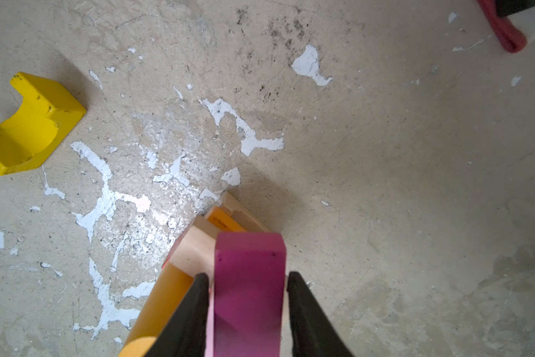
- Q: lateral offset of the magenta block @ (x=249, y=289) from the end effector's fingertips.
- 0.2 centimeters right.
